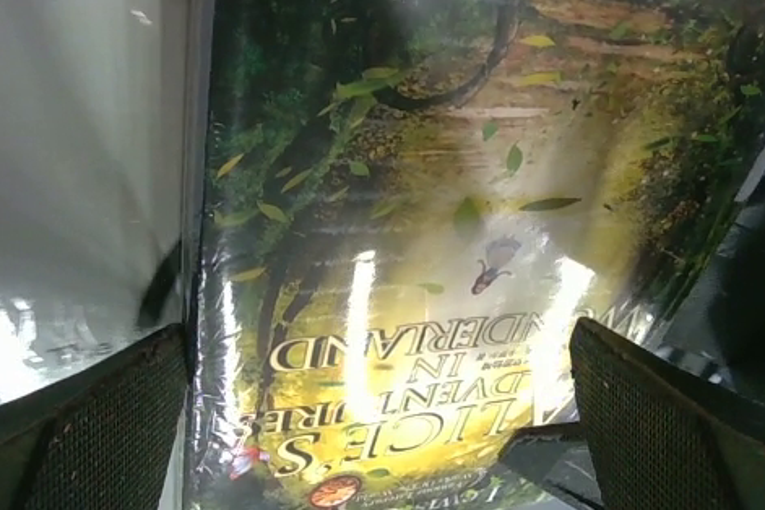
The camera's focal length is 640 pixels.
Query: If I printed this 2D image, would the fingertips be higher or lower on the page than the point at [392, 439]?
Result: Higher
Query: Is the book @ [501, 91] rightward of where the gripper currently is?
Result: Yes
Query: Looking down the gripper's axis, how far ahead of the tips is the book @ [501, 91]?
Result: Approximately 26 millimetres
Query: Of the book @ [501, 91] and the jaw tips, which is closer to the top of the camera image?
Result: The book @ [501, 91]
